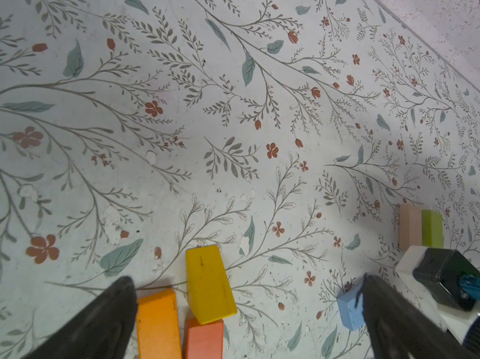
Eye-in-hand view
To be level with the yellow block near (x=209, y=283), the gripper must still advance 67 mm.
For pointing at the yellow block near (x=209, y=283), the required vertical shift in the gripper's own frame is down.
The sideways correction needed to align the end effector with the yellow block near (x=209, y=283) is 33 mm left.
